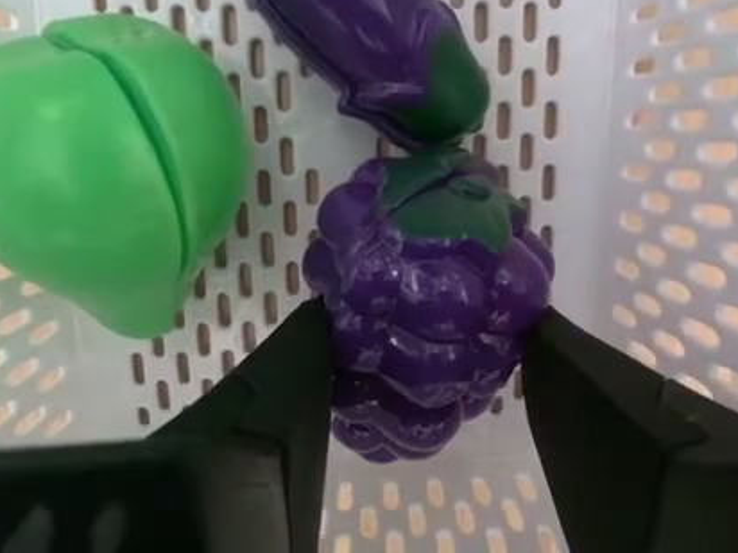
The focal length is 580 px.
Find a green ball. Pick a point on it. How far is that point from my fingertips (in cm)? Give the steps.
Where the fingertips would meet: at (441, 337), depth ≈ 11.0 cm
Green ball: at (95, 169), depth ≈ 7.7 cm
Forward = object depth − fingertip depth = 7.7 − 11.0 = -3.3 cm
Right of the fingertips ≈ -4.9 cm
Down from the fingertips ≈ -2.8 cm
Straight-line distance = √(forward² + right² + down²) = √((-3.3)² + (-4.9)² + (-2.8)²) = 6.5 cm
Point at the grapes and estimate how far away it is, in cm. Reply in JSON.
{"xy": [429, 312], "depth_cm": 8.1}
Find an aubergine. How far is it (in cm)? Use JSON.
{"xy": [348, 17], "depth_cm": 9.0}
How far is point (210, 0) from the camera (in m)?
0.115
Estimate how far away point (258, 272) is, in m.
0.128
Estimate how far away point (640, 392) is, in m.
0.071
